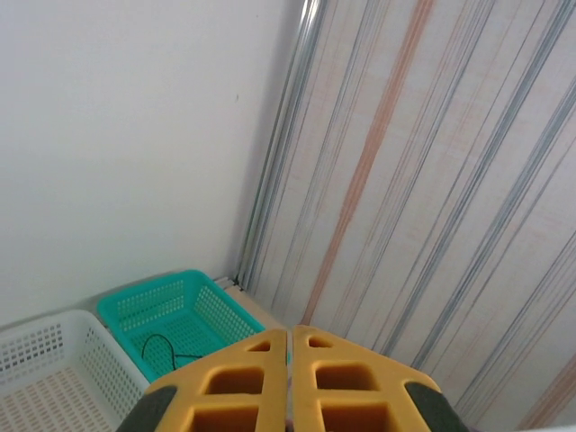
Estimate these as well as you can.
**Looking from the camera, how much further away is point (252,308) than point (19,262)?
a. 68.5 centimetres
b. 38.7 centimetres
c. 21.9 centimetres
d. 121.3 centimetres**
b

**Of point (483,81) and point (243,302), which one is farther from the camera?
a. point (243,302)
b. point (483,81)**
a

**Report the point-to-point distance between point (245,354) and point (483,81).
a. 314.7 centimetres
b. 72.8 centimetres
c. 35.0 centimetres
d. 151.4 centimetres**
b

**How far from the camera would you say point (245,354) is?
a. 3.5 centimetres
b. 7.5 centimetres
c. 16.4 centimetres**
b

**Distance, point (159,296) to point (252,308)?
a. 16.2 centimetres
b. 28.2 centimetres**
b

